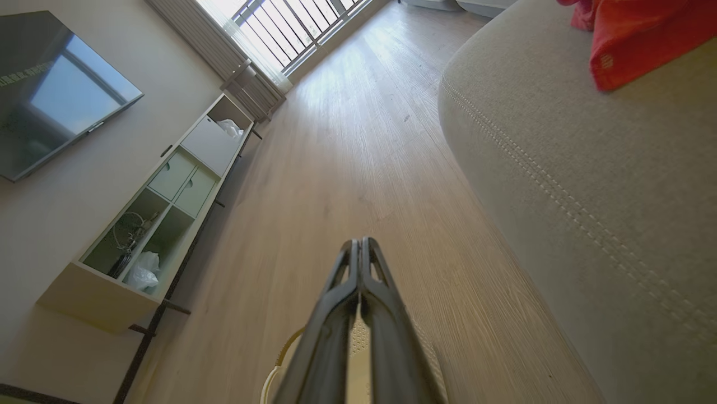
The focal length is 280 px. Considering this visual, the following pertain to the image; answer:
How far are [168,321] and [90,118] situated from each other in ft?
4.17

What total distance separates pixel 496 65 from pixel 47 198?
1.94 metres

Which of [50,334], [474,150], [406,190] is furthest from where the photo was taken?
[50,334]

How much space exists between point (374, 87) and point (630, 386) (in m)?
1.64

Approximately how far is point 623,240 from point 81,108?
2334 millimetres

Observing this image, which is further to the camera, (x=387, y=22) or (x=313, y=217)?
(x=387, y=22)

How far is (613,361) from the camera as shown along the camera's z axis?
0.599ft

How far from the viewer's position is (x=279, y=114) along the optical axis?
2.87 m

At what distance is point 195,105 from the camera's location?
2.53 m

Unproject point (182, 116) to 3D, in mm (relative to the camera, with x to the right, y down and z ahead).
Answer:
(-1483, -717, 2324)

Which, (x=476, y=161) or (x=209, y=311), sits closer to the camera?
(x=476, y=161)

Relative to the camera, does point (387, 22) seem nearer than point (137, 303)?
No

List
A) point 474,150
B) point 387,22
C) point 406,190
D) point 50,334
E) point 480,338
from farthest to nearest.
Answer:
point 387,22
point 50,334
point 406,190
point 480,338
point 474,150

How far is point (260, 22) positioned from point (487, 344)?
11.844 ft

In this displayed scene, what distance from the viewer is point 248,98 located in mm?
2962

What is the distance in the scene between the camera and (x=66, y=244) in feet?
4.17

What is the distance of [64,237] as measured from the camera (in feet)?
4.18

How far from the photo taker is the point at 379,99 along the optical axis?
1.44 metres

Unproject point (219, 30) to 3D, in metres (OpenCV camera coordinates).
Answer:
(-1.437, -1.783, 2.827)

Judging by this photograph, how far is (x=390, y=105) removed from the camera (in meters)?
1.32

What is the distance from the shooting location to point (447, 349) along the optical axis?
50.0cm

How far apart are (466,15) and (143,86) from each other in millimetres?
2374

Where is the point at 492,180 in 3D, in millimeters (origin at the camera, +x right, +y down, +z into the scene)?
(151, -23, 307)
